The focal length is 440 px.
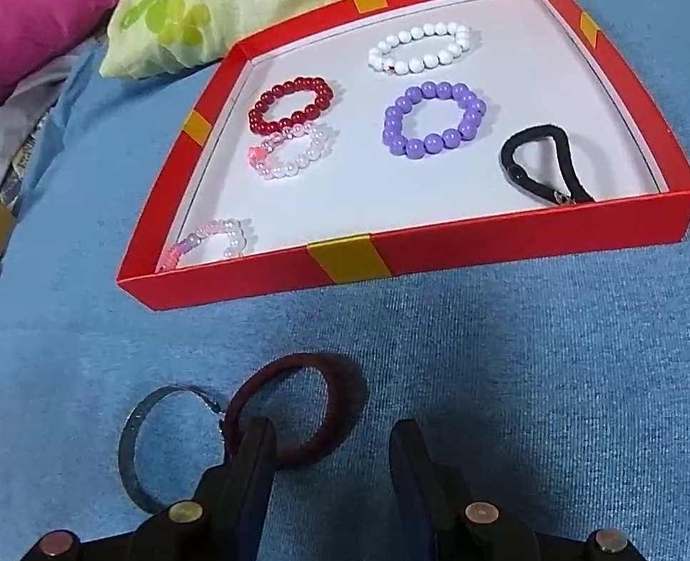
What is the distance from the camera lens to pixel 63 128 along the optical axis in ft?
1.724

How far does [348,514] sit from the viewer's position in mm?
135

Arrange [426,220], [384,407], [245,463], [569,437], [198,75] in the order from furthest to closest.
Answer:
[198,75]
[426,220]
[384,407]
[569,437]
[245,463]

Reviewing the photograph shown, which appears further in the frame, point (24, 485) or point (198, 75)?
point (198, 75)

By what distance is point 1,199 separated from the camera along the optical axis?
1.721 ft

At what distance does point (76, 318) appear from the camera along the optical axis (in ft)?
0.853

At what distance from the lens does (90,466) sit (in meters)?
0.190

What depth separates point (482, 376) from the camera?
14.4 centimetres

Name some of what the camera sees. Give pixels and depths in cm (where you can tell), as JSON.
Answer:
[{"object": "grey metal bangle", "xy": [148, 447]}, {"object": "dark red bangle", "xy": [299, 407]}, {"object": "black hair tie", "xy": [540, 164]}, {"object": "red tray box", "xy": [534, 240], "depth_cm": 14.9}]

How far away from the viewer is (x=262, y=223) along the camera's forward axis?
0.739 feet

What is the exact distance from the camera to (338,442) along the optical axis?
0.493 ft

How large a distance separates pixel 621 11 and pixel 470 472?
33.3 cm

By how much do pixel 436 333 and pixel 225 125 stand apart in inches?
9.34

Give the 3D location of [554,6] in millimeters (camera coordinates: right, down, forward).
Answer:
(148, -195, 239)

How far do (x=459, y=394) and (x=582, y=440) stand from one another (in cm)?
4.6

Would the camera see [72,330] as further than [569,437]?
Yes

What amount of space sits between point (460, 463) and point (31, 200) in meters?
0.578

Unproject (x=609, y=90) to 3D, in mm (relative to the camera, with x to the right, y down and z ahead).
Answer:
(139, -102, 185)
